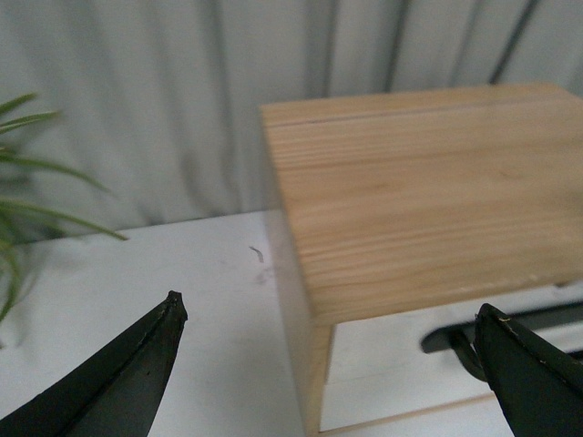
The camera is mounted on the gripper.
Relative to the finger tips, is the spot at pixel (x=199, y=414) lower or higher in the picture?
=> lower
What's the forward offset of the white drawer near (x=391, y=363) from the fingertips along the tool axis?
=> 3.5 inches
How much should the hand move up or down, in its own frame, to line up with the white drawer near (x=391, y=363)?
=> down by 5.4 inches
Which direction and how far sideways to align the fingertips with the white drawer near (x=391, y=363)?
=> right by 2.4 inches
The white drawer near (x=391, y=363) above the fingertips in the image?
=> no
